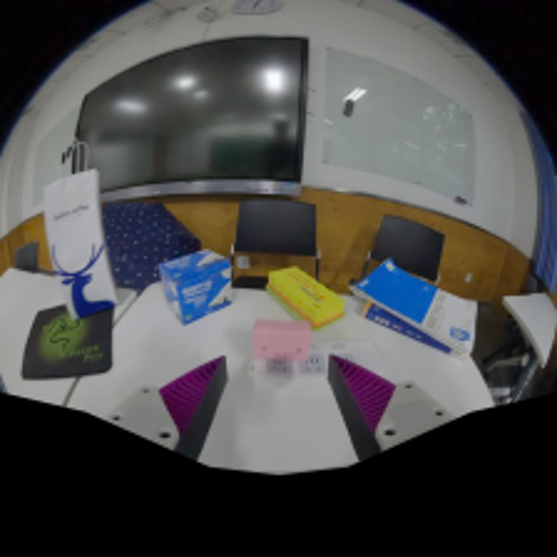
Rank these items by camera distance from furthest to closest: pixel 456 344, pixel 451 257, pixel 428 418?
1. pixel 451 257
2. pixel 456 344
3. pixel 428 418

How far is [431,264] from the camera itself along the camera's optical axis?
1.04m

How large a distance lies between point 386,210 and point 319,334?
52.43 inches

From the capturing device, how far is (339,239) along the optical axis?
1458mm

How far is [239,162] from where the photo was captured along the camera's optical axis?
43.78 inches

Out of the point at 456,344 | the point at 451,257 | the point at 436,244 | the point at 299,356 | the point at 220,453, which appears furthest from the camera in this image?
the point at 451,257

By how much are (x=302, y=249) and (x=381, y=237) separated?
0.50 m

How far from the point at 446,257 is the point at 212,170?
200.7 cm

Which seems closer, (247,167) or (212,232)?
(247,167)

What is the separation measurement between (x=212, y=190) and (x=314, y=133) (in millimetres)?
725

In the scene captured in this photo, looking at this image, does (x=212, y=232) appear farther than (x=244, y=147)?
Yes

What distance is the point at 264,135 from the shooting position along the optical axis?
1.03 m

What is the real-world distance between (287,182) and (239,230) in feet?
1.28

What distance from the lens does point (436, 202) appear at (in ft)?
4.32

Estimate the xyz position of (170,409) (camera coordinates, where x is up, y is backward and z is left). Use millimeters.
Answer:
(-66, -83, 54)

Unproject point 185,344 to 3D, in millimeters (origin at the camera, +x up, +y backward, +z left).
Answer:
(-107, -315, 150)

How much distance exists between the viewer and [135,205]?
98.1cm

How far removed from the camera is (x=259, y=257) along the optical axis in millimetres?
1526

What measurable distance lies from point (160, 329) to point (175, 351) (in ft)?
0.22

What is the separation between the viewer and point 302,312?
382 mm

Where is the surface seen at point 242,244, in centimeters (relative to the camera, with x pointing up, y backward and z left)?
(17.8, -116.5, 19.8)

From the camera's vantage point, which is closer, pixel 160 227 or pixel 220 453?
pixel 220 453

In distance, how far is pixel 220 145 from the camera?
1.05 meters
